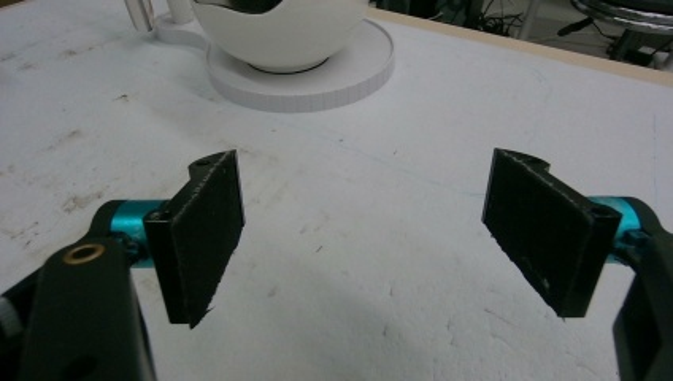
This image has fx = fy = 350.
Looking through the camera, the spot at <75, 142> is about 24.0 cm away.
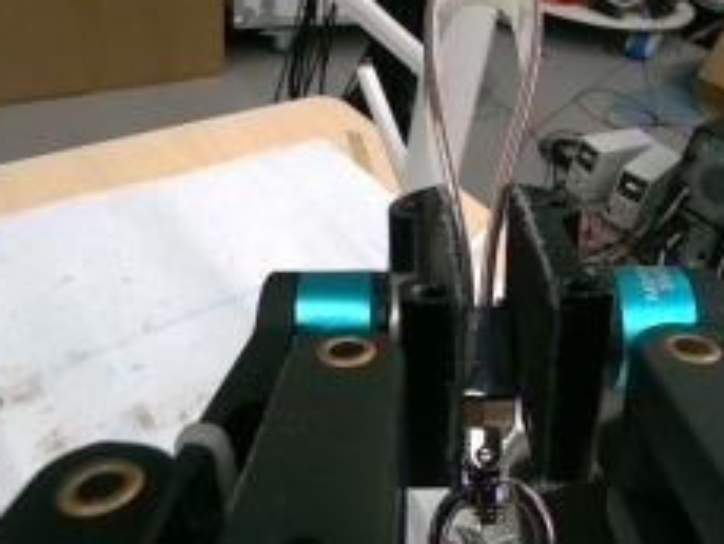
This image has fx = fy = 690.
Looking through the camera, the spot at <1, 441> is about 31.8 cm away.
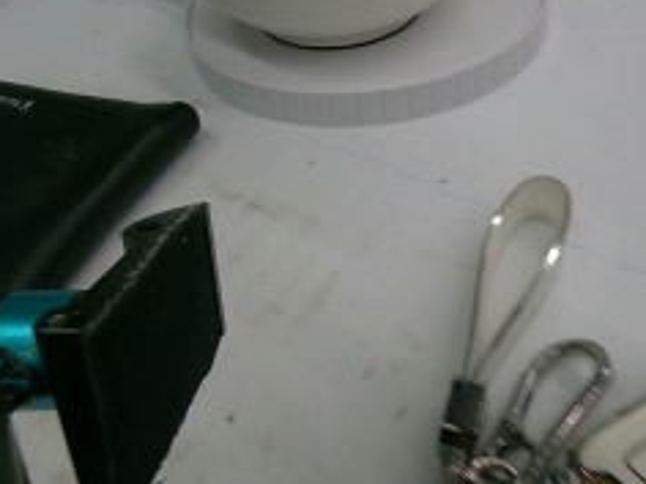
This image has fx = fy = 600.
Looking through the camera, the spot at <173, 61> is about 28.5 cm away.
